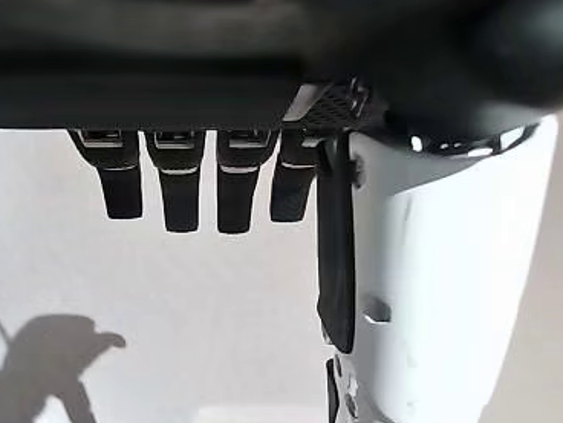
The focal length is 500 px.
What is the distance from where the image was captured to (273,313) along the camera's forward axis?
2.403ft

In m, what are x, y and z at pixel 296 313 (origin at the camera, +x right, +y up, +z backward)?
(0.021, -0.155, -0.751)

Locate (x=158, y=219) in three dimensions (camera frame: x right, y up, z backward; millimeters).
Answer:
(-180, -12, -709)

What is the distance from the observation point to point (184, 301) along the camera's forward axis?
67.3 centimetres

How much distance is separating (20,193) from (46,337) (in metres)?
0.20

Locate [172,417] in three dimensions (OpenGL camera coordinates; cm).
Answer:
(-13.8, -26.0, -59.5)

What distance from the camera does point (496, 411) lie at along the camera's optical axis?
851 millimetres

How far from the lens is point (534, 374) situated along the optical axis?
3.038 ft

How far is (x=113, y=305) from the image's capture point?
0.62m

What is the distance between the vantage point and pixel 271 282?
75.4 cm

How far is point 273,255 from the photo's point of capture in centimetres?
77.7

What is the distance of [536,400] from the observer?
0.90m

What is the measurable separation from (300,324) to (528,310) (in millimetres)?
494

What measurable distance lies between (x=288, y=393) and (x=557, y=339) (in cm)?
58.6

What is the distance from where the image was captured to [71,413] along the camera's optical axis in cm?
54.2
